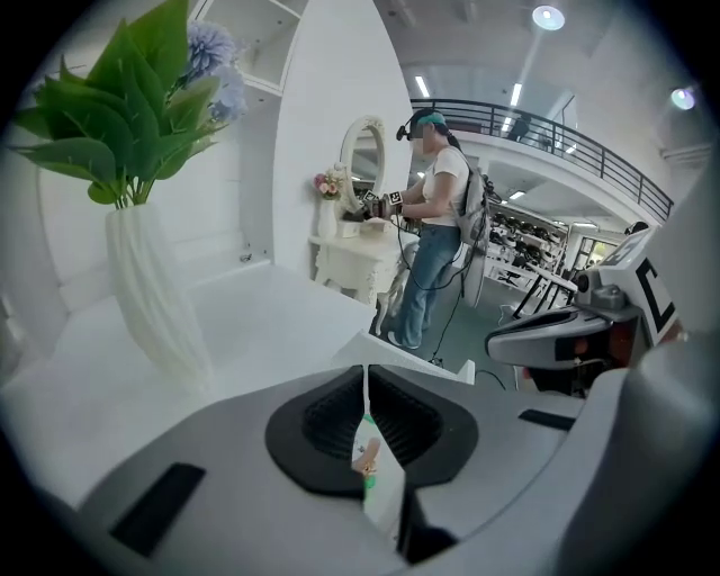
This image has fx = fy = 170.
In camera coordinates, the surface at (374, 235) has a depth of 116.4 centimetres.
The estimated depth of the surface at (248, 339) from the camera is 24.3 centimetres.
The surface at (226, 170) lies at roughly 43.2 centimetres from the camera.
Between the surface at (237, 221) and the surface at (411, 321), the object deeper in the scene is the surface at (411, 321).
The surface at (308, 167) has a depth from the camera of 72.3 centimetres.
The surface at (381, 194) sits 136.8 centimetres from the camera.
